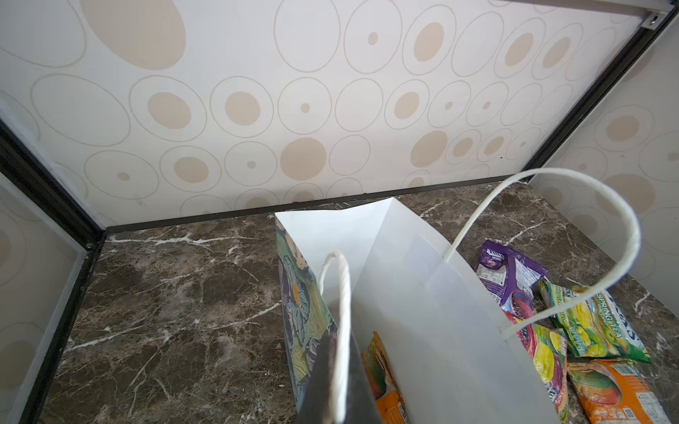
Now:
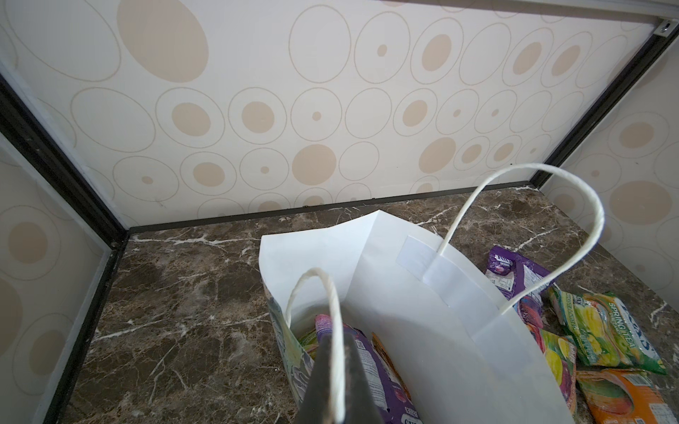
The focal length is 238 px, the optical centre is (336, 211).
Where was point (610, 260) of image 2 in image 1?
[596, 252]
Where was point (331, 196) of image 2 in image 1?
[321, 192]
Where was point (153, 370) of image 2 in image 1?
[133, 379]
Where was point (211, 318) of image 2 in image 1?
[196, 322]
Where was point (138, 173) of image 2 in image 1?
[113, 169]
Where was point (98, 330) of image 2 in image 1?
[71, 339]
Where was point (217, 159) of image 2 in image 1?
[200, 154]
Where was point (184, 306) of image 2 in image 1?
[167, 310]
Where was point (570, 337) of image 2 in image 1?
[560, 330]
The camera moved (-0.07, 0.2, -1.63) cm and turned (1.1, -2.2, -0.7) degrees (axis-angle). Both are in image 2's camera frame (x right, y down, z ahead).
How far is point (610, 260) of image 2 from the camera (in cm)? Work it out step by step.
In image 1: (596, 252)
Lens distortion: small
Corrected for the turn = (596, 252) rotated by (-1.1, 2.2, 0.7) degrees = (617, 262)
Disparity in x = 617 - 610 = 7 px, too small to triangulate
Estimated depth ~ 58.6 cm
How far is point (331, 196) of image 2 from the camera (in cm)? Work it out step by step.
In image 1: (321, 192)
Lens distortion: small
Corrected for the turn = (321, 192) rotated by (-1.1, 2.2, 0.7) degrees = (330, 196)
Disparity in x = 330 - 331 = -1 px, too small to triangulate
Estimated depth ~ 63.1 cm
